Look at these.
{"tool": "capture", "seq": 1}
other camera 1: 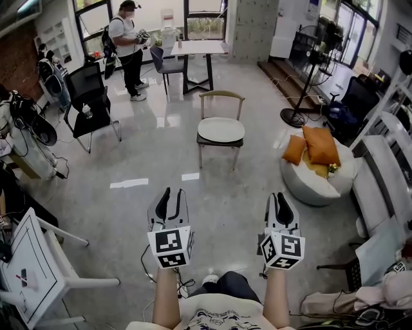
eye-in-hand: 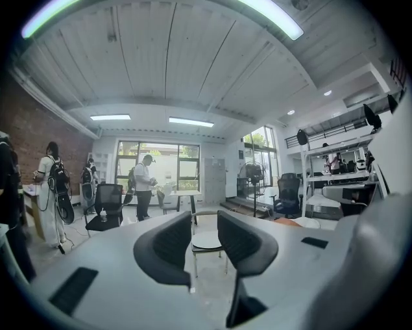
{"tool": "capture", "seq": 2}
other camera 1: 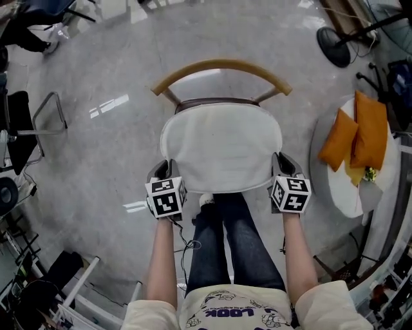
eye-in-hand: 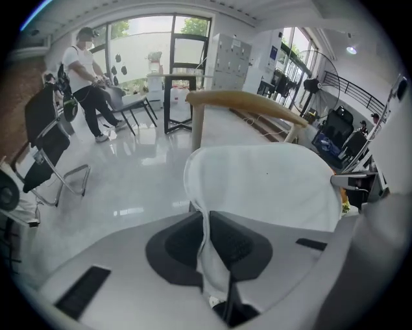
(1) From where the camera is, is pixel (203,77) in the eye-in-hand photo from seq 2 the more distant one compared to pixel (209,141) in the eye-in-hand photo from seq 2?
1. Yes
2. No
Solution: 2.
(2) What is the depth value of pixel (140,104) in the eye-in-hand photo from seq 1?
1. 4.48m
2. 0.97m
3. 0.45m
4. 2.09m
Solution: 4.
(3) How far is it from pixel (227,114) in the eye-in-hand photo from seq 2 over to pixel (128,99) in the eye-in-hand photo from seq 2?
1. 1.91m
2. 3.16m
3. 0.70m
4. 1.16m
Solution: 2.
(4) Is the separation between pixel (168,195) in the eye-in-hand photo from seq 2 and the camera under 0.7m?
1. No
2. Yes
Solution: 1.
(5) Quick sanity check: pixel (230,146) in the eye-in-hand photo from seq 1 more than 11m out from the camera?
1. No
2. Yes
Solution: 1.
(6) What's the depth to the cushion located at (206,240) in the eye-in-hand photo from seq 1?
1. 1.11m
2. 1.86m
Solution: 1.
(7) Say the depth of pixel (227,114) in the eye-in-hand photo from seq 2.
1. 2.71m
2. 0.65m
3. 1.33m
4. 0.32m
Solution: 1.
